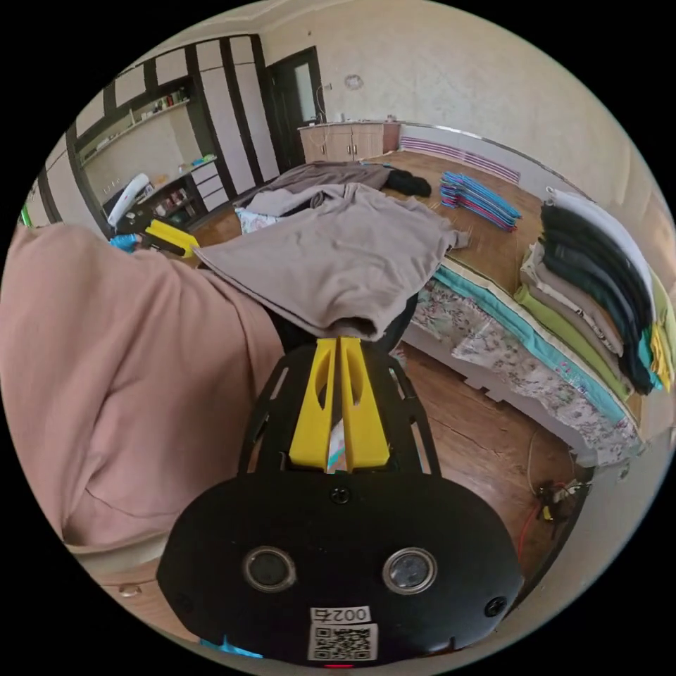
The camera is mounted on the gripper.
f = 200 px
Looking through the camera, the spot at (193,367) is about 14.9 centimetres away.
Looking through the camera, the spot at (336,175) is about 84.9 centimetres away.
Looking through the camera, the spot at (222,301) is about 20.7 centimetres away.
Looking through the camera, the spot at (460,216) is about 63.3 centimetres away.
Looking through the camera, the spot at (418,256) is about 42.4 centimetres away.
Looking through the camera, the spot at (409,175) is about 80.2 centimetres away.
